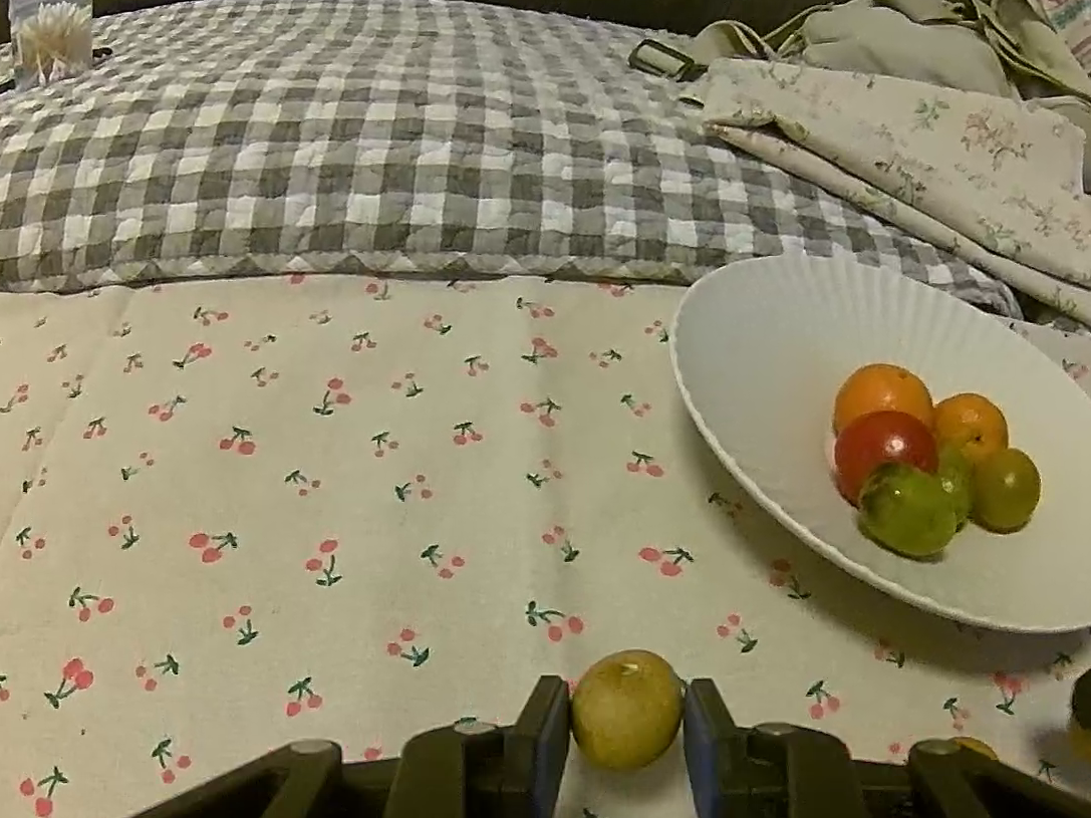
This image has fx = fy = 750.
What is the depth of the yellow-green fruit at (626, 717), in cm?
16.4
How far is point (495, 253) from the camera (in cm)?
33.4
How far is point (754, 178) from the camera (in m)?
0.381
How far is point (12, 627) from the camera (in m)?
0.180
